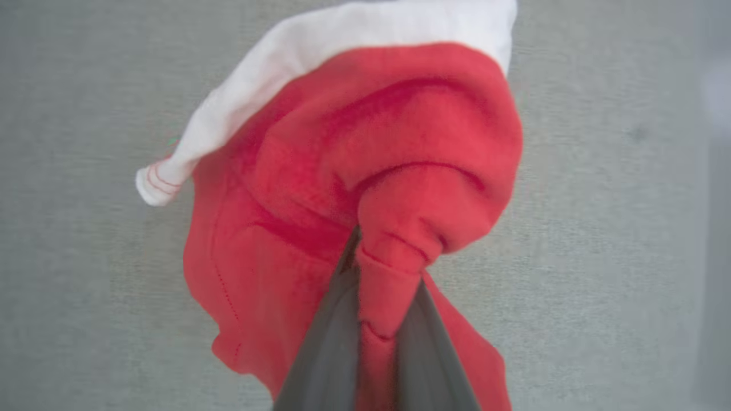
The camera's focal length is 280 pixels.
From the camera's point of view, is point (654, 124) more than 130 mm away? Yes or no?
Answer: yes
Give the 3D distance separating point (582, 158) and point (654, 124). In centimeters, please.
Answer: 7.4 cm
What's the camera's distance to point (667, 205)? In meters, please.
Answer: 0.201 m
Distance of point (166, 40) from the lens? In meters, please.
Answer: 0.169 m
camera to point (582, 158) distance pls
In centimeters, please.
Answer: 19.7 cm
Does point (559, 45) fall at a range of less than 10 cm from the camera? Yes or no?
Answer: no
